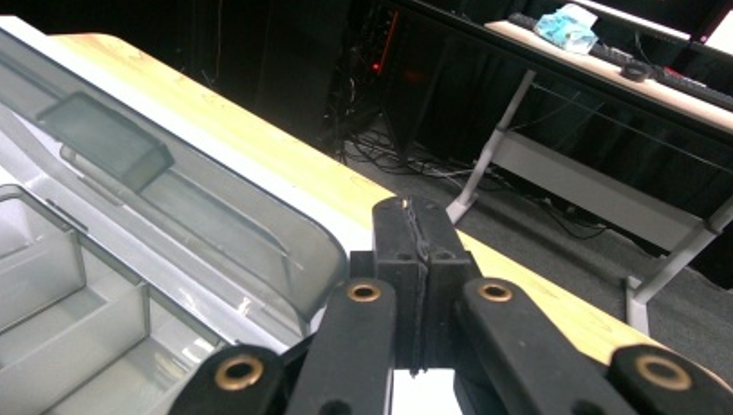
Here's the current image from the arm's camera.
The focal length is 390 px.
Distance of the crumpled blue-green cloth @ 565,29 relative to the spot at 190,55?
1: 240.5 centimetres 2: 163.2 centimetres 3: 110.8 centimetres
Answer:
3
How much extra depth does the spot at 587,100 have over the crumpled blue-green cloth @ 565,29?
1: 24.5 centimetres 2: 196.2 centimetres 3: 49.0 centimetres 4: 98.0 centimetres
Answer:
3
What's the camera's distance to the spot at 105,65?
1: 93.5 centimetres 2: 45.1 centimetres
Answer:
2
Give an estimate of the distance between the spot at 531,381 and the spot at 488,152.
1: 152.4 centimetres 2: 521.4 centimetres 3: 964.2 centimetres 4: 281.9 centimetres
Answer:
1
